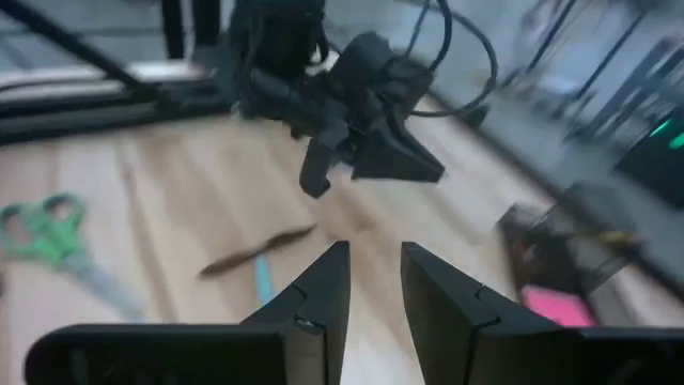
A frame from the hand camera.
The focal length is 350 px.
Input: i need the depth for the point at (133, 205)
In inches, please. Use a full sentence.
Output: The point at (133, 205) sits 16 inches from the camera.
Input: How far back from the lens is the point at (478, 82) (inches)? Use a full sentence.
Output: In camera coordinates, the point at (478, 82) has a depth of 123 inches.
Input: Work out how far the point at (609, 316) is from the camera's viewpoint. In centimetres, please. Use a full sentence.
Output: The depth of the point at (609, 316) is 40 centimetres.
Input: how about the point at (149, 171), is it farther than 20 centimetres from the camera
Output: yes
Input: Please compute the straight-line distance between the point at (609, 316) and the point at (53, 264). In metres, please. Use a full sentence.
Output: The segment joining the point at (609, 316) and the point at (53, 264) has a length of 0.60 metres.
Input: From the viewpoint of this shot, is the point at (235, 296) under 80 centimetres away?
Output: yes
